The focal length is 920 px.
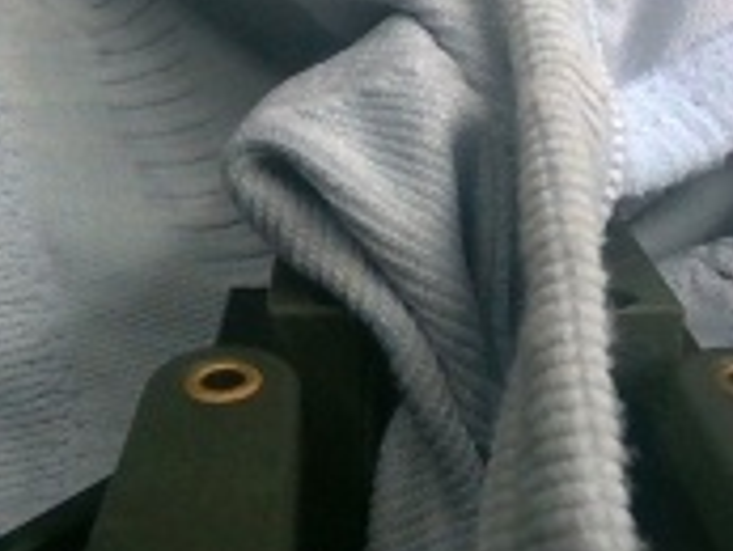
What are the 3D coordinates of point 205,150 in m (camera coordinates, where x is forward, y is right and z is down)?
(0.123, -0.022, -0.017)

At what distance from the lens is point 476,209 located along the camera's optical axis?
85 millimetres

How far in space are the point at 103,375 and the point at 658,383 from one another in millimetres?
68

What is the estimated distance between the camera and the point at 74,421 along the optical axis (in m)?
0.114

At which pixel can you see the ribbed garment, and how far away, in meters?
(341, 120), 0.086 meters

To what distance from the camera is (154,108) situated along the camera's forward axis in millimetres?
126

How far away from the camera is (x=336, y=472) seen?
0.276 feet

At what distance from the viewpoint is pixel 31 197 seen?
0.117 metres

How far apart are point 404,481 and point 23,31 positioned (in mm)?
89

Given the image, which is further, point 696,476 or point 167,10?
point 167,10

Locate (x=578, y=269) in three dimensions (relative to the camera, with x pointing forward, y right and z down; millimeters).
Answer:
(74, 17, -1)

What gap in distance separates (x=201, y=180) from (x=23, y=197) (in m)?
0.023

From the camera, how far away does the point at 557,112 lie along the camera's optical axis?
0.261 ft

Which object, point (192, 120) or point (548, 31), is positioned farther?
point (192, 120)

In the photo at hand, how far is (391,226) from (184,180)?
0.049 meters

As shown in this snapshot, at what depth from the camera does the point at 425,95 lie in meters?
0.085

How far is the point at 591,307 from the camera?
0.073 meters
